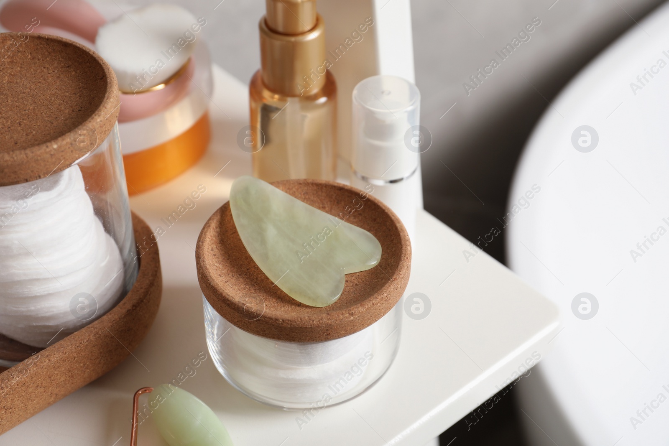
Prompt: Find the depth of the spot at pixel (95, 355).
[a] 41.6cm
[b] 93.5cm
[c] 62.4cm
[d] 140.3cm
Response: [a] 41.6cm

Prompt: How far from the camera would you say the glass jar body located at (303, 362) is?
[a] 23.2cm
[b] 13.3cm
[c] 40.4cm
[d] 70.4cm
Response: [c] 40.4cm

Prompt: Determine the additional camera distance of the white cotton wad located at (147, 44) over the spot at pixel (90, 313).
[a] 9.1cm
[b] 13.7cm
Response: [a] 9.1cm

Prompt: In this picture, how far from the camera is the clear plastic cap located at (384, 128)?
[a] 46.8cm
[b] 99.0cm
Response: [a] 46.8cm

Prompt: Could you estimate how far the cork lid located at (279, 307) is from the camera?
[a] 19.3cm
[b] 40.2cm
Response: [b] 40.2cm

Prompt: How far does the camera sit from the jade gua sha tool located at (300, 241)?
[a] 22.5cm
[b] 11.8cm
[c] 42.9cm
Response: [c] 42.9cm

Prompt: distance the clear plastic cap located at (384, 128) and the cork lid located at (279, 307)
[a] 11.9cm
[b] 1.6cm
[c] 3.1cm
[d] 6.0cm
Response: [a] 11.9cm

